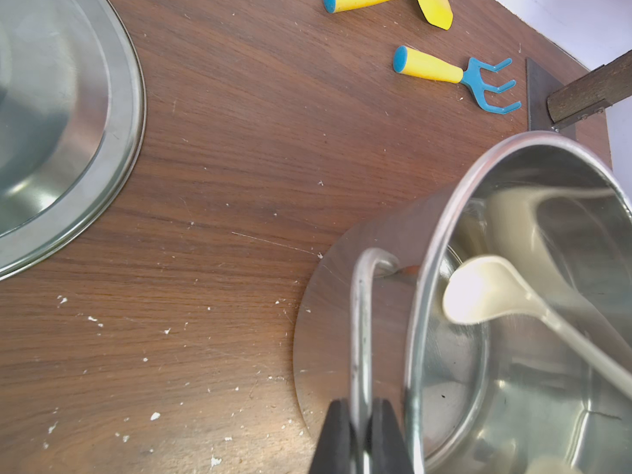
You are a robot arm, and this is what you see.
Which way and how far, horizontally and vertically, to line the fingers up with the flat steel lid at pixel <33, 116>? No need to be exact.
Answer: left by 9 inches, up by 3 inches
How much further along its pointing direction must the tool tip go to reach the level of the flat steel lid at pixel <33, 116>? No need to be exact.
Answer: about 6 inches
